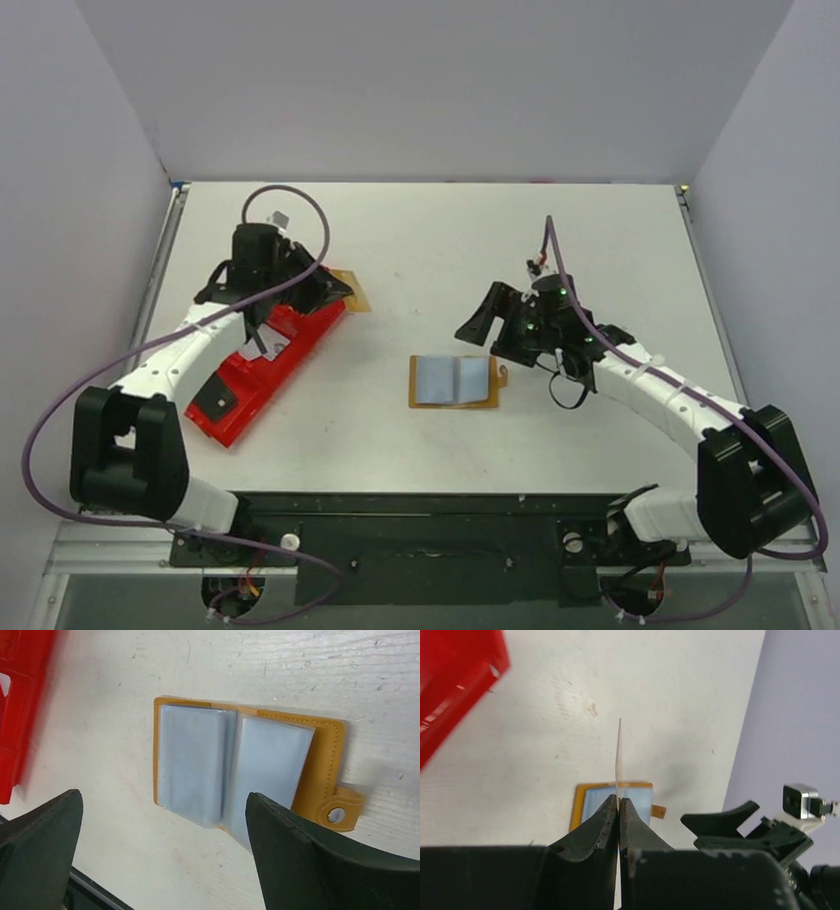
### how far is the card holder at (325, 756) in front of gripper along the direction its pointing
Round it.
around 5 cm

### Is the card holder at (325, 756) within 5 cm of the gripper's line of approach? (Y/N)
N

